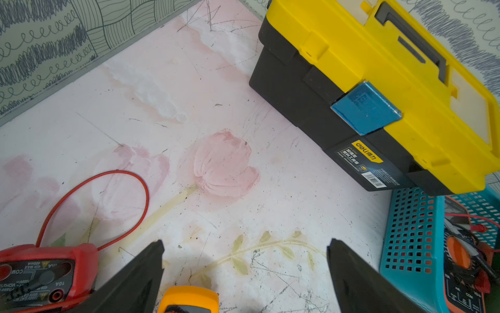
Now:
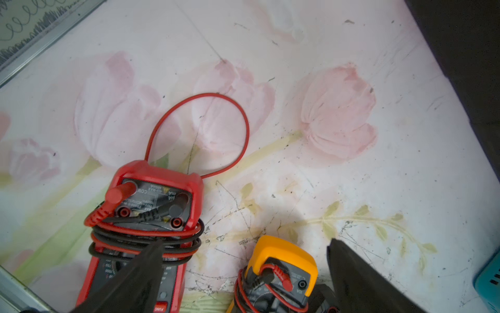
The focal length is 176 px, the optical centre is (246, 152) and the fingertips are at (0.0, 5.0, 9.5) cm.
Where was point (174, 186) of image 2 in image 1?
[54, 258]
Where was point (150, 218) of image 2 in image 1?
[19, 295]
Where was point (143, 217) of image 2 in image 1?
[10, 295]
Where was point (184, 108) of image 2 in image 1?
[83, 188]
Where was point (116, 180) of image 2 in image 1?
out of view
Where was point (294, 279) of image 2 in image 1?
out of view
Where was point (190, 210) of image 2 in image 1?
[73, 278]
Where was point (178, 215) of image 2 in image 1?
[57, 286]
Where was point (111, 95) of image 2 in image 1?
[4, 192]
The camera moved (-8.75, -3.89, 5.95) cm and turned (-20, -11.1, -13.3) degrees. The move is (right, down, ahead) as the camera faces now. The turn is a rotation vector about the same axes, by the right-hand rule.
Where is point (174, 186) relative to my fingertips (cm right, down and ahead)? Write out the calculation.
Same point in image 1: (54, 258)
Lens distortion: small
With the camera's turn undone = (54, 258) rotated by (20, 11.1, 13.3) degrees = (120, 146)
Parallax in x = 120 - 174 = -54 px
Pixels from centre = 120 - 246 = -126 px
Depth = (focal length * move right - pixels from centre * move ahead) / parallax = (176 * (-8.75) - (-126) * 5.95) / (-54) = (-1540 - (-749.7)) / (-54) = -790.3 / (-54) = 14.6 cm
Right of the camera = (x - centre x) * depth / focal length = (174 - 246) * 14.6 / 176 = -6.0 cm
Down from the camera = (y - centre y) * depth / focal length = (186 - 152) * 14.6 / 176 = 2.8 cm
From the fingertips = (right, down, depth) - fingertips = (-6.0, 2.8, 14.6) - (0.0, 5.0, 9.5) = (-6.0, -2.2, 5.1) cm
Between the fingers? no
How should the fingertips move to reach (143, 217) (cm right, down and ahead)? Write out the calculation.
Same point in image 1: (10, 295)
Lens distortion: small, but non-square pixels can throw off triangulation
Depth ≈ 12.7 cm
Right of the camera ≈ -7.5 cm
Down from the camera ≈ 4.4 cm
From the fingertips = (right, down, depth) - fingertips = (-7.5, 4.4, 12.7) - (0.0, 5.0, 9.5) = (-7.5, -0.6, 3.2) cm
Between the fingers? no
